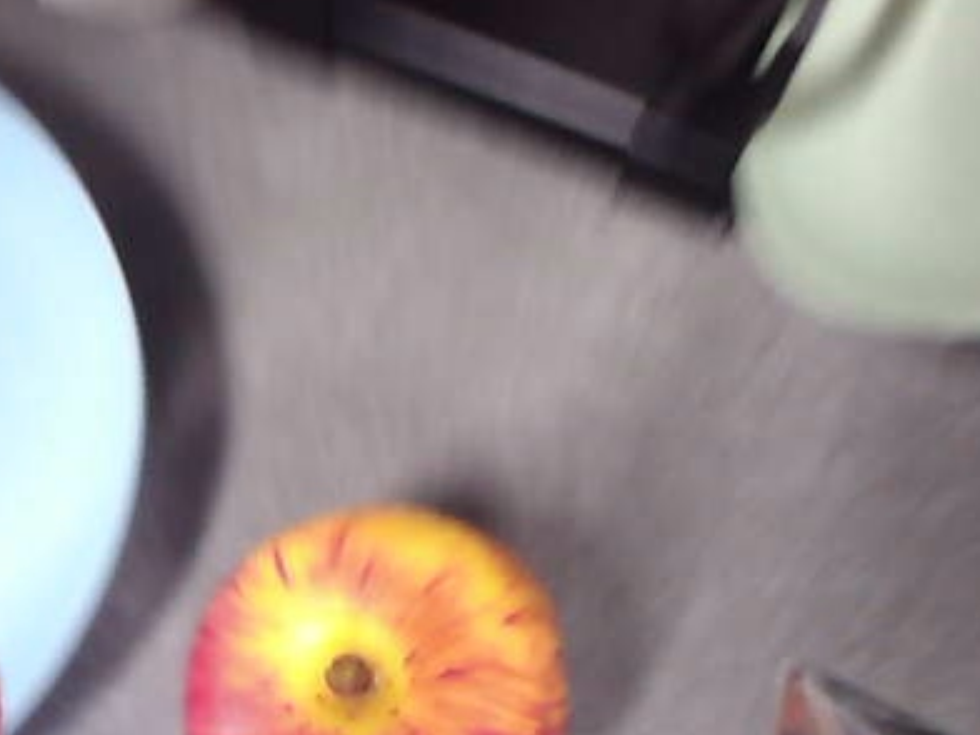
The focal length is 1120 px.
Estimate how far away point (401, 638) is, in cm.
19.0
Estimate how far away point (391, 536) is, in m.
0.20
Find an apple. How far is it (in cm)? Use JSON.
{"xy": [378, 696], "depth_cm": 18.9}
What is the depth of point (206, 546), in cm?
26.4
